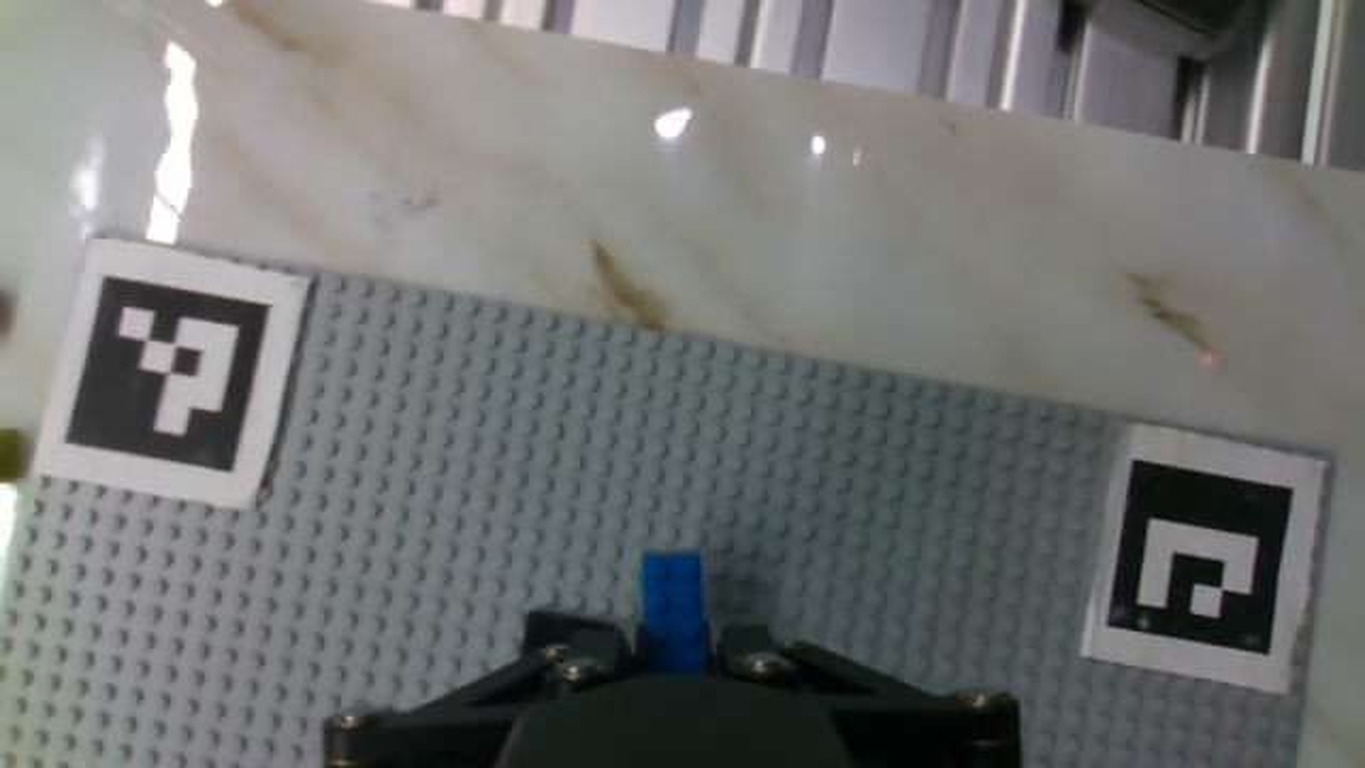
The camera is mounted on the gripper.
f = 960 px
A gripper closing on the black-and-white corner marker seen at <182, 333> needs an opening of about 65 mm.
